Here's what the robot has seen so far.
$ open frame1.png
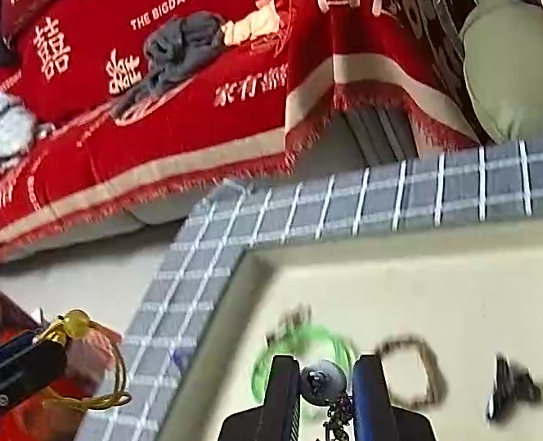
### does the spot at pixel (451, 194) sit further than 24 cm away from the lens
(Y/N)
Y

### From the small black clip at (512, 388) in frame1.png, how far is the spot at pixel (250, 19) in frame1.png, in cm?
140 cm

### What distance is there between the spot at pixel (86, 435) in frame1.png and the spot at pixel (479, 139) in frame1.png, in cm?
85 cm

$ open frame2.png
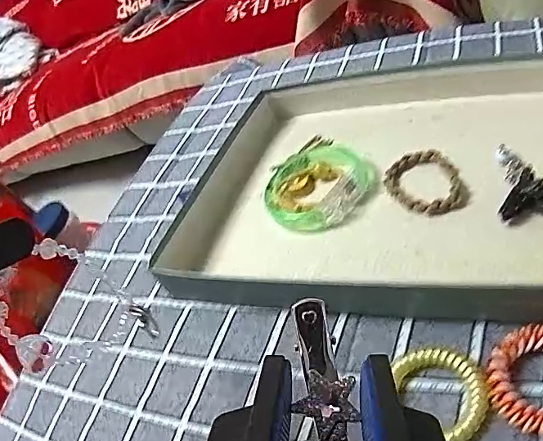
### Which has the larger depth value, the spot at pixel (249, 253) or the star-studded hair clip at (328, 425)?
the spot at pixel (249, 253)

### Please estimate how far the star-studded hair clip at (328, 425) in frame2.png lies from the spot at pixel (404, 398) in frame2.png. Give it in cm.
13 cm

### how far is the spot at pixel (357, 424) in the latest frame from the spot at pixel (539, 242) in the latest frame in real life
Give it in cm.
19 cm

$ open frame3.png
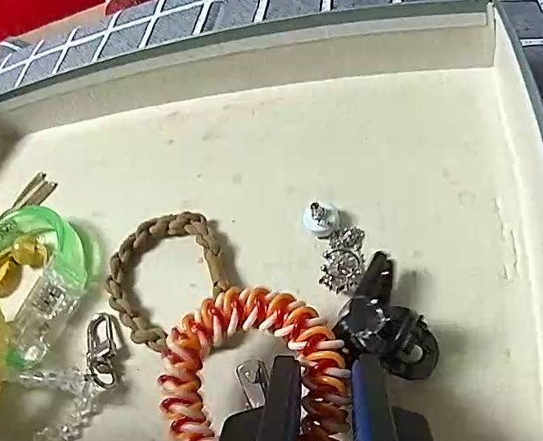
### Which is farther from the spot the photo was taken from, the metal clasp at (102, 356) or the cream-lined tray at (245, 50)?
the cream-lined tray

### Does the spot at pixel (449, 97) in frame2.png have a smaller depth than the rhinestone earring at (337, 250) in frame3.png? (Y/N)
N

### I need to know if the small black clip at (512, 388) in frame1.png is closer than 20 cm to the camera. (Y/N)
N

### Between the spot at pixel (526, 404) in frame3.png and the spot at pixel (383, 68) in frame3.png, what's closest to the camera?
the spot at pixel (526, 404) in frame3.png

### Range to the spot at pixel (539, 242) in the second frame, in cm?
26 cm

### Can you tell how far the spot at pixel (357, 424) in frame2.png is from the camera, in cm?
12 cm

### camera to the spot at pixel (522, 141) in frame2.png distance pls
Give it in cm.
32 cm

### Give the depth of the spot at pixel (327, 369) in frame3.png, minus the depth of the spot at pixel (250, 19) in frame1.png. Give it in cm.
-134 cm

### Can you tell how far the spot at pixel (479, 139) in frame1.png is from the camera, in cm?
92 cm

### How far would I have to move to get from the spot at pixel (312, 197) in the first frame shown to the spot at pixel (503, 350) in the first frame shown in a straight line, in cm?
28 cm

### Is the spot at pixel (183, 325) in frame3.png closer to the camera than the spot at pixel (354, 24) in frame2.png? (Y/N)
Y

